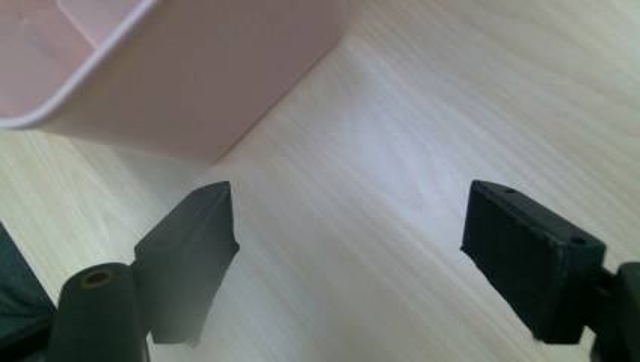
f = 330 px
**Please compare the box wall seen at (187,83) and pixel (344,68) and say which is nearer to the camera. Answer in a sentence.**
That's the box wall seen at (187,83).

**Tell me how far it is between the box wall seen at (187,83) and pixel (174,216). Answer in a sentence.**
My estimate is 83 mm.

**How far does the camera sit from pixel (551,288)? Answer in a sentence.**
That's 67 mm.

**distance camera pixel (453,346)
Tell me briefly.**
Estimated at 192 mm.

**What is the depth value of pixel (239,325)? Tell me briefly.**
Close to 214 mm.

